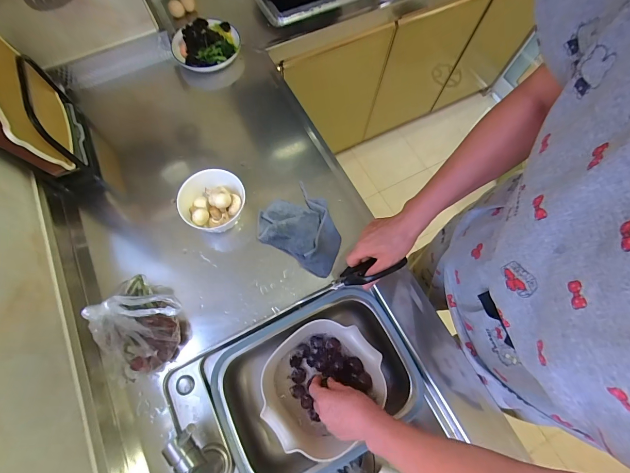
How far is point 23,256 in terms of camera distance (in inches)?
18.78

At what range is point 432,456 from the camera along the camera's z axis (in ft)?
1.14

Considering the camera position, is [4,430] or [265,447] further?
[265,447]

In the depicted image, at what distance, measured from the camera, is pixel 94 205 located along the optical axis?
712 mm

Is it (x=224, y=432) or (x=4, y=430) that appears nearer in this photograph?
(x=4, y=430)

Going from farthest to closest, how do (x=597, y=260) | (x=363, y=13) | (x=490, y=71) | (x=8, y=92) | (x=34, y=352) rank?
(x=490, y=71)
(x=363, y=13)
(x=8, y=92)
(x=34, y=352)
(x=597, y=260)

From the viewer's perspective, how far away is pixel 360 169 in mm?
1585

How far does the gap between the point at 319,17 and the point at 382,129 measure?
0.75m

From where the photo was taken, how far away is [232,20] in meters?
0.98

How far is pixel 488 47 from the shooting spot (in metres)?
1.43

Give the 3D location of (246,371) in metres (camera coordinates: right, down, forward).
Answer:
(-0.138, 0.269, 0.613)

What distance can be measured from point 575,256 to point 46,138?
759 millimetres

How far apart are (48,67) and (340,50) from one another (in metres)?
0.81

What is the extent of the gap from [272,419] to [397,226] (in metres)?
0.38

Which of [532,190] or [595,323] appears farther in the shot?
[532,190]

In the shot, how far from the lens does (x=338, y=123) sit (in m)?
1.39

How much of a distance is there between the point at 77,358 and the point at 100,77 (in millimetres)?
673

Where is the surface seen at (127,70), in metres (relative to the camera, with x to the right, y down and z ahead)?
(-0.490, -0.433, 0.757)

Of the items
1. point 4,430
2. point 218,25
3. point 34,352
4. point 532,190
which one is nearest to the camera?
point 532,190

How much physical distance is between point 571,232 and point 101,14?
2.966ft

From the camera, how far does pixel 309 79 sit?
103.7 centimetres

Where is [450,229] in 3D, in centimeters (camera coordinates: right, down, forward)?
(27.8, -1.5, 63.8)

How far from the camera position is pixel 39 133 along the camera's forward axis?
19.90 inches
